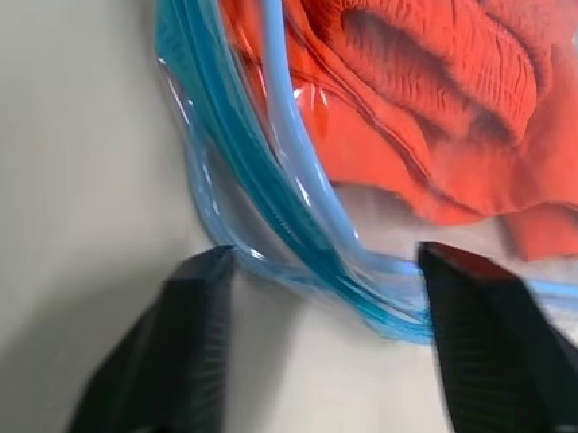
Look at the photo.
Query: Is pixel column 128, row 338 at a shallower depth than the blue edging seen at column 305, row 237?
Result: yes
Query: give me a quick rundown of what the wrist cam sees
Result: A clear plastic bag or pouch with blue edging lies on a pale surface, with bunched orange-red fabric showing at the top. Two dark gripper fingers reach in from the bottom, on either side of the pouch's lower corner.
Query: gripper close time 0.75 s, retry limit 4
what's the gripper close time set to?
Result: The gripper close time is 0.75 s.
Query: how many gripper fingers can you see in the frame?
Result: Two gripper fingers are visible.
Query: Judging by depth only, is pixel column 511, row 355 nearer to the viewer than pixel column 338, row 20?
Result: yes
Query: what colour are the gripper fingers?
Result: The gripper fingers are black.
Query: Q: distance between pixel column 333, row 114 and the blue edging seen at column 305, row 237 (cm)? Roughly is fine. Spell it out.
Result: three centimetres
